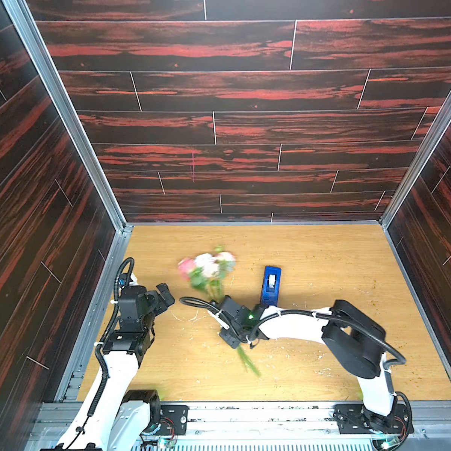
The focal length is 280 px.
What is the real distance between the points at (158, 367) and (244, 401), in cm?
27.8
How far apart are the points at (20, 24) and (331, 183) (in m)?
1.030
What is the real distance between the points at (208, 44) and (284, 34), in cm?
19.8
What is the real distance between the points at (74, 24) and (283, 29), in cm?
53.3
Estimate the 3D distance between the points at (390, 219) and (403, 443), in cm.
84.1
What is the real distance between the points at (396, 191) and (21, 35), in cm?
129.0
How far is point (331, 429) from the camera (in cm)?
73.5
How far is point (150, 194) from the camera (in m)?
1.105
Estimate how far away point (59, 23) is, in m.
0.701
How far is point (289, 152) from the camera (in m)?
0.964
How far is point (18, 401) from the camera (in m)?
0.692
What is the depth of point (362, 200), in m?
1.157
